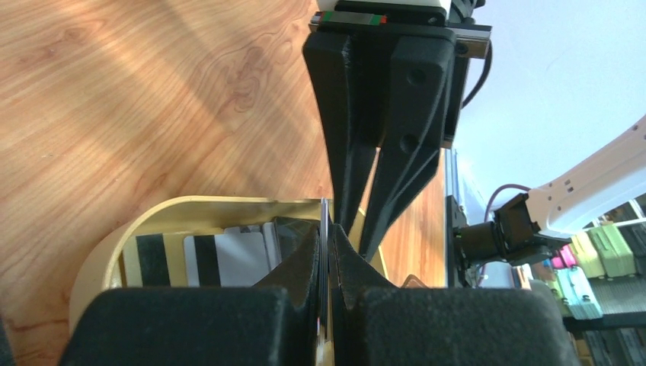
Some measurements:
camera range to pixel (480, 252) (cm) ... 50
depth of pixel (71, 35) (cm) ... 16
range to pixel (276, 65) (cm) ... 30
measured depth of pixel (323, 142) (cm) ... 32
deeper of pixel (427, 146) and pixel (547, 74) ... pixel (547, 74)
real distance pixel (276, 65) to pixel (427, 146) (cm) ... 17
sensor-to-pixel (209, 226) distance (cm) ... 18
